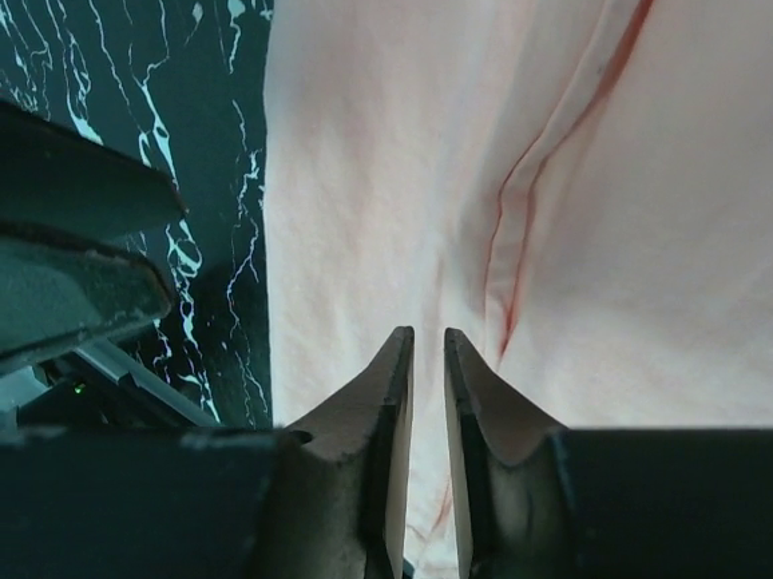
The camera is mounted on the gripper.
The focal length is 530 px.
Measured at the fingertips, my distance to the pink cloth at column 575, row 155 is 0.065m.
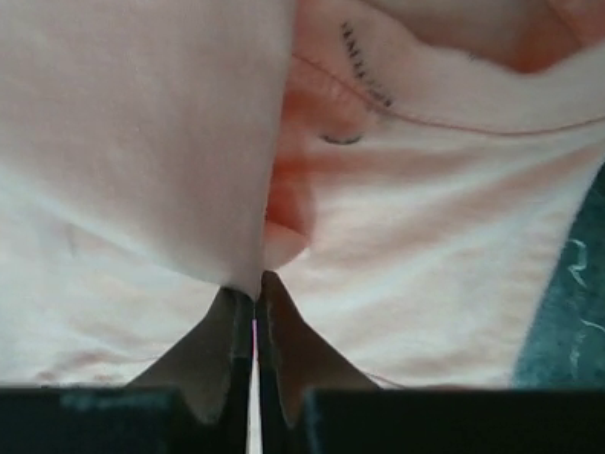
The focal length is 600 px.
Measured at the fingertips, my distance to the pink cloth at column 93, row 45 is 0.084m.
